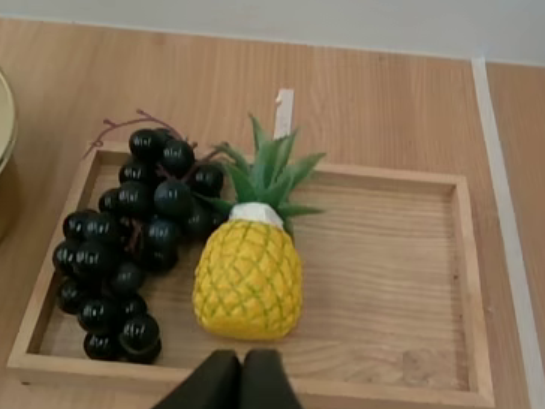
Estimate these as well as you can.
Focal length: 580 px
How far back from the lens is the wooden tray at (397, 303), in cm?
35.3cm
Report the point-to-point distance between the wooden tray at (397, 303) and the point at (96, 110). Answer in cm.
26.8cm
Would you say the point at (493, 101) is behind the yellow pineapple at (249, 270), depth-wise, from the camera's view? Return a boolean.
true
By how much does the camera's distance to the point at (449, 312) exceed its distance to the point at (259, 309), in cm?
5.3cm
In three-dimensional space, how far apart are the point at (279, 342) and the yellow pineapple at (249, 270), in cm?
6.1cm
